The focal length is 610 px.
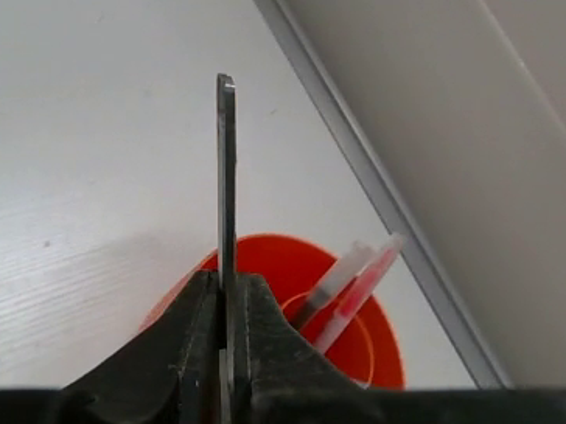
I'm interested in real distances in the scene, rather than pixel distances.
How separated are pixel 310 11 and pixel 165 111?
24.6cm

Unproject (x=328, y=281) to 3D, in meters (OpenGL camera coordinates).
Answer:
(0.022, -0.035, -0.302)

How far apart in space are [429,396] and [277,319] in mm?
76

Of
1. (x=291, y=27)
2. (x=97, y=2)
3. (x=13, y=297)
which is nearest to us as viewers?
(x=13, y=297)

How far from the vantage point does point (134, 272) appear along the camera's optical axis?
1.312ft

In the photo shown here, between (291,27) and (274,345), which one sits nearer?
(274,345)

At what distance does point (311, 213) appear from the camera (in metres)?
0.508

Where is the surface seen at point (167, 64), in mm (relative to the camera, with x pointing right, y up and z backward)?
(-95, 121, -495)

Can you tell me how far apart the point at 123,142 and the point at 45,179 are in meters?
0.067

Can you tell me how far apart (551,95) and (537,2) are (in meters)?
0.074

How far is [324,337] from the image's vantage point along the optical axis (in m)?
0.325

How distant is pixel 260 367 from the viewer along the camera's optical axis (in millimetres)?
87

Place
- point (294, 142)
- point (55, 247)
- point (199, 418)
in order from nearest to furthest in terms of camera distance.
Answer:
point (199, 418)
point (55, 247)
point (294, 142)

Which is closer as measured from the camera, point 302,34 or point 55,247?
point 55,247

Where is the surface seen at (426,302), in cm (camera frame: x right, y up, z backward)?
(12.5, -7.9, -53.6)

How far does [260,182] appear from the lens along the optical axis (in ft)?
1.619

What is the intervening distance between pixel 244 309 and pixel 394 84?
1.692 feet

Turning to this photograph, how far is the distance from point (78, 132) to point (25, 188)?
60 mm

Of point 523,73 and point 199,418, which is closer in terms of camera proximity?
point 199,418

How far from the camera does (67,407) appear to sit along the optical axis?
40 millimetres

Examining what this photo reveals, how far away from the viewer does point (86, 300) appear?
374mm

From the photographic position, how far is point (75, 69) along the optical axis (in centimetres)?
44.5

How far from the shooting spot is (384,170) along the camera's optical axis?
610 millimetres
